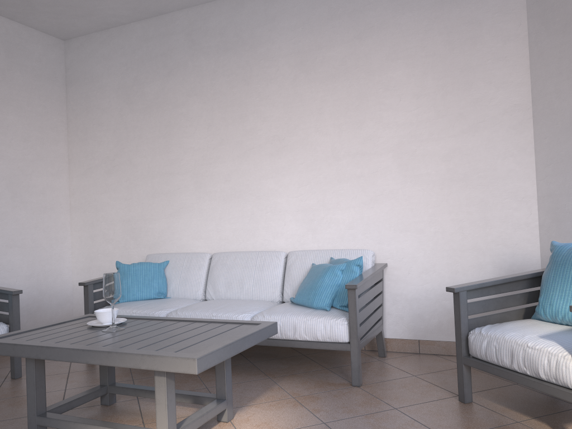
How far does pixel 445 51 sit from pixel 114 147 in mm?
3037

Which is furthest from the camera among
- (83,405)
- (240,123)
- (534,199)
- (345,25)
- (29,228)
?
(29,228)

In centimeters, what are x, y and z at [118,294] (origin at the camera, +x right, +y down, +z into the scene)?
(-84, 40, 248)

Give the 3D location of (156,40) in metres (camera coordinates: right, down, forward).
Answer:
(-1.18, -1.58, 4.49)

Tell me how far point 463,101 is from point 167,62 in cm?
257

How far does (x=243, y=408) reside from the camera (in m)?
2.62

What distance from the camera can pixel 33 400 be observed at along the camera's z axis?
7.64 feet

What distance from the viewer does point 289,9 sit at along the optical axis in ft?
13.0

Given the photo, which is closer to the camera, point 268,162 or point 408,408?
point 408,408

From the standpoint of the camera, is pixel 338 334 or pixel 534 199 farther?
pixel 534 199

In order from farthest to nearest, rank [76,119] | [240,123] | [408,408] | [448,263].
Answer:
1. [76,119]
2. [240,123]
3. [448,263]
4. [408,408]

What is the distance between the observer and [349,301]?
290cm

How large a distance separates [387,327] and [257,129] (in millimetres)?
1861

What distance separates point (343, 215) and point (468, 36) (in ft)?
5.00

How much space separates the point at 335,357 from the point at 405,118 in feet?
5.87

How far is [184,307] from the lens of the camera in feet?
11.7

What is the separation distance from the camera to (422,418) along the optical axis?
2377mm

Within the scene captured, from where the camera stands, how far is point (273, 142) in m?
4.00

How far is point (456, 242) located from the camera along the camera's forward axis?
3428mm

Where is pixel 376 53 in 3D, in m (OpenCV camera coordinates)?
(0.67, -1.19, 3.66)

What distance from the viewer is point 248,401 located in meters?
2.71

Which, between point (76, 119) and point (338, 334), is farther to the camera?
point (76, 119)

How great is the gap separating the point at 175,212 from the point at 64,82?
1858 mm
